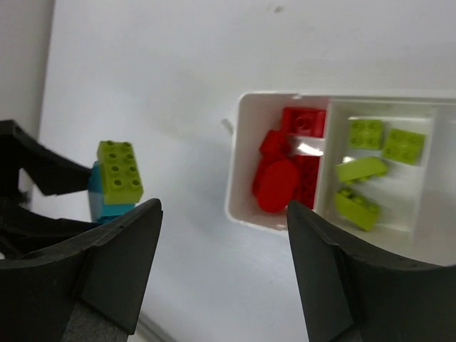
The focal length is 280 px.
1. what's the side-to-side gap from the fingers to the green brick @ (121,179)
Measure in cm. Roughly is fine.
10 cm left.
2. By how much should the gripper move forward to bring its tips level with the green brick @ (121,179)? Measure in cm. Roughly is fine.
8 cm.
3. How far should the end effector advance along its axis to be level with the white three-compartment tray @ (415,227)? Measure in cm. Roughly is fine.
6 cm.
